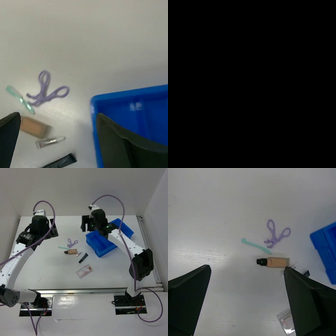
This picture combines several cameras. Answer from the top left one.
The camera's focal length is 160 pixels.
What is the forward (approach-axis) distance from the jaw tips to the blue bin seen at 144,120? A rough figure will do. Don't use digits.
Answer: Four inches
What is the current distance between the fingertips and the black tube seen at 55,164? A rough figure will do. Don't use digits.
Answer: Nine inches
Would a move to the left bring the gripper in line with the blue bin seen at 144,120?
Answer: No
